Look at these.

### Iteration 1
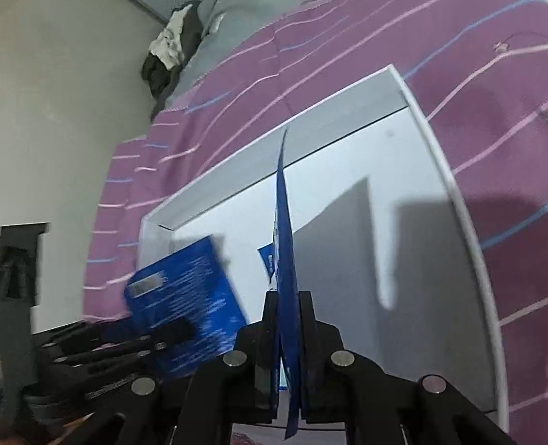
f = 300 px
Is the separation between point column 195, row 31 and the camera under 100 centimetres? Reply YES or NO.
YES
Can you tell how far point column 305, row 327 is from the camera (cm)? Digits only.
9.3
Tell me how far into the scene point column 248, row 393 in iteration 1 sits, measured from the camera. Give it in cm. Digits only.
7.0

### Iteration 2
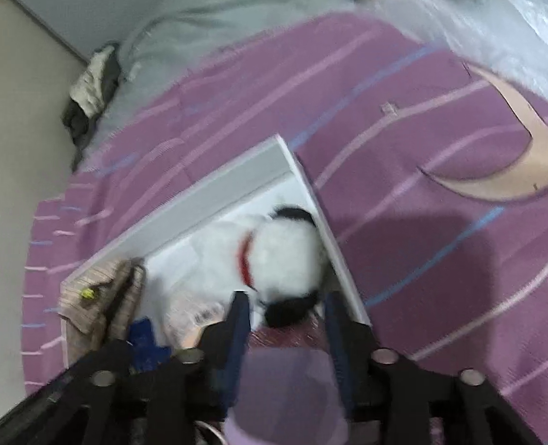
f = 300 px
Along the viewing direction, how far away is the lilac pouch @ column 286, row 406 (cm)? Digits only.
11.5

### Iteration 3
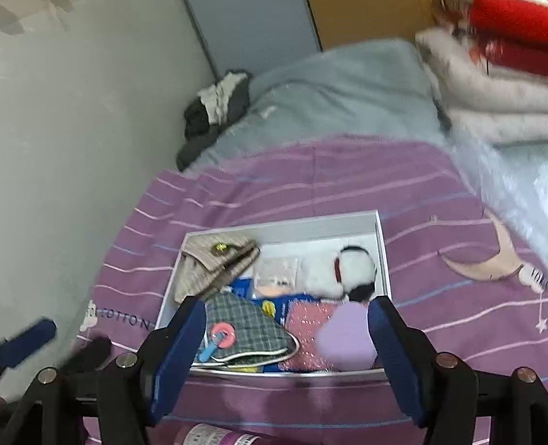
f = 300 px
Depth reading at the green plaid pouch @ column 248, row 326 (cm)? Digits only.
26.1
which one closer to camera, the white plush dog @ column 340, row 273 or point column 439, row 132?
white plush dog @ column 340, row 273
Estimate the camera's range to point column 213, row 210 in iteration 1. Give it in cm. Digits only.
26.8
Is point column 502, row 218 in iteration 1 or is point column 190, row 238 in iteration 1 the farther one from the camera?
point column 190, row 238 in iteration 1
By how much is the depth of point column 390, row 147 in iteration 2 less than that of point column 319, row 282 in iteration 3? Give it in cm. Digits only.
15.2
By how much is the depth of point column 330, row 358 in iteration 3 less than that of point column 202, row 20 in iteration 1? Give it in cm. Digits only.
39.3
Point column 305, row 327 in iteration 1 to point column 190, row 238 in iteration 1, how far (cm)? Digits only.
20.6
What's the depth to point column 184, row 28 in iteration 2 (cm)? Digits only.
45.9
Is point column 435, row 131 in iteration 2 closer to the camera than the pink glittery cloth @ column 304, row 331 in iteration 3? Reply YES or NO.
YES
